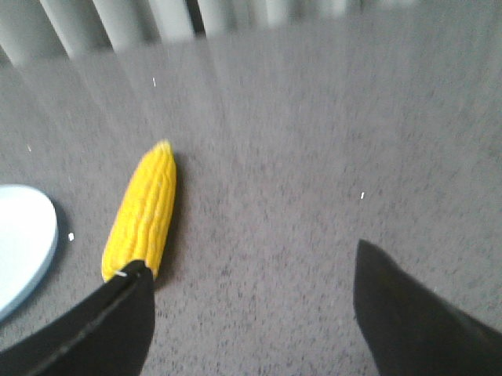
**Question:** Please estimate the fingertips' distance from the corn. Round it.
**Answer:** 23 cm

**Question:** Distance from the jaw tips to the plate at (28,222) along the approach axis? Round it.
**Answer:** 27 cm

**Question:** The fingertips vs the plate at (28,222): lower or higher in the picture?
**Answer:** lower

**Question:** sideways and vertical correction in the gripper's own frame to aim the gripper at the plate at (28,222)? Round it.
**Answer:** left: 24 cm and down: 12 cm

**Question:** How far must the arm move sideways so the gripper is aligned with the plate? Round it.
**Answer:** left: 24 cm

